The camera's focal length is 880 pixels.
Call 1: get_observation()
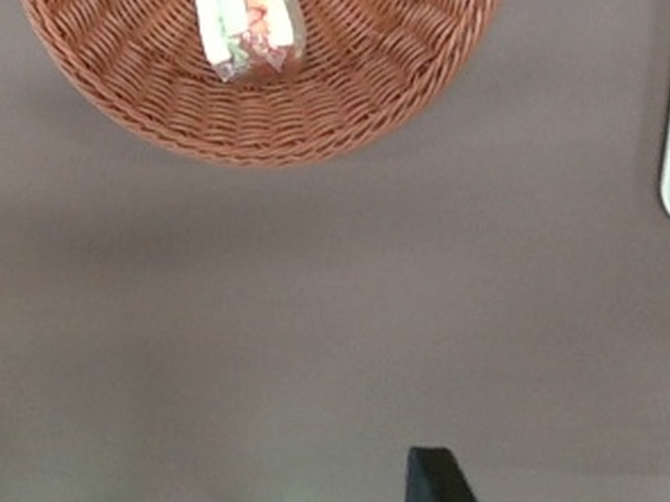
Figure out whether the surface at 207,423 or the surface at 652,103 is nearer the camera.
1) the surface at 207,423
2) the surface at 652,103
2) the surface at 652,103
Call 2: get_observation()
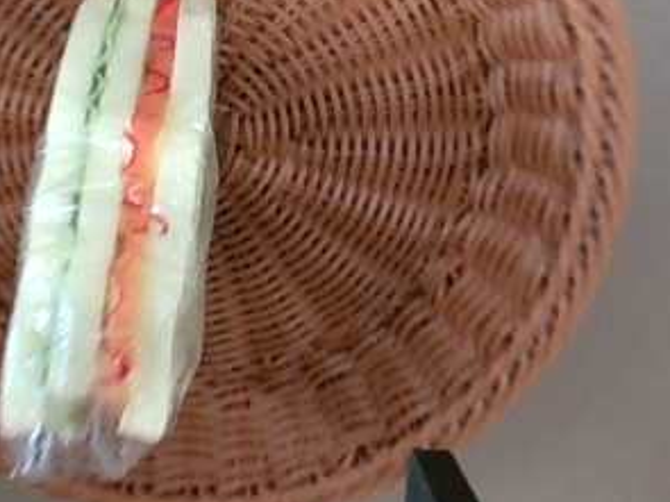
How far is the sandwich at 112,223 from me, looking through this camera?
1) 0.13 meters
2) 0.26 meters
2) 0.26 meters
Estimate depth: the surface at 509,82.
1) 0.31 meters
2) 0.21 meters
1) 0.31 meters
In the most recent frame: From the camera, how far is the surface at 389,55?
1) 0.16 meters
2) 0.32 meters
2) 0.32 meters
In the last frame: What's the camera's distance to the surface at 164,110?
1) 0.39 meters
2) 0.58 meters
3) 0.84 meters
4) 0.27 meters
4) 0.27 meters
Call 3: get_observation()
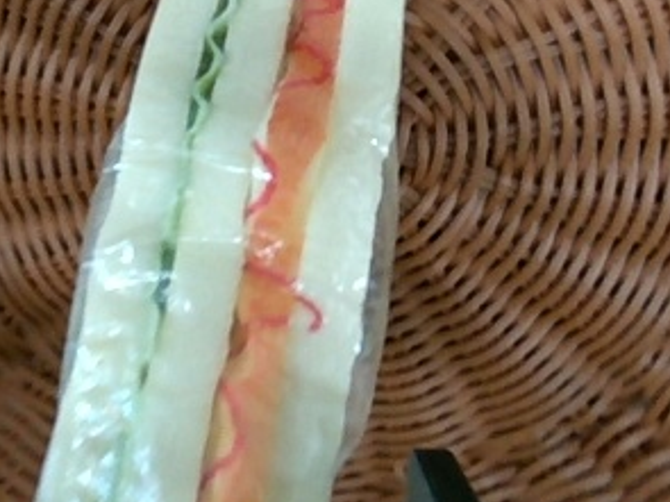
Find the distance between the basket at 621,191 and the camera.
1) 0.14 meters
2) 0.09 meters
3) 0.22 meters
3) 0.22 meters
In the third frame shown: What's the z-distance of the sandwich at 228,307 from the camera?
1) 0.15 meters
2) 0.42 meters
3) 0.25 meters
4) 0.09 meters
1) 0.15 meters
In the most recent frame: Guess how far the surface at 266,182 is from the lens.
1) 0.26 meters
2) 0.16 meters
2) 0.16 meters
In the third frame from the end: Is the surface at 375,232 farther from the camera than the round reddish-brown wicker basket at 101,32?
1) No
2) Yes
2) Yes
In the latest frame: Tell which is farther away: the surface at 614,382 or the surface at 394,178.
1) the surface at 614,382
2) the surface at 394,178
1) the surface at 614,382
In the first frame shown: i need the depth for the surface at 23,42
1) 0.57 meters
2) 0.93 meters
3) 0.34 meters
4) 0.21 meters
1) 0.57 meters
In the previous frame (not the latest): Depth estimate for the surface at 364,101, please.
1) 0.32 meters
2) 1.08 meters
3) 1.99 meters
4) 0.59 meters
1) 0.32 meters
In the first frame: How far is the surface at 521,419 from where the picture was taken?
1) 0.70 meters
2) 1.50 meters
1) 0.70 meters
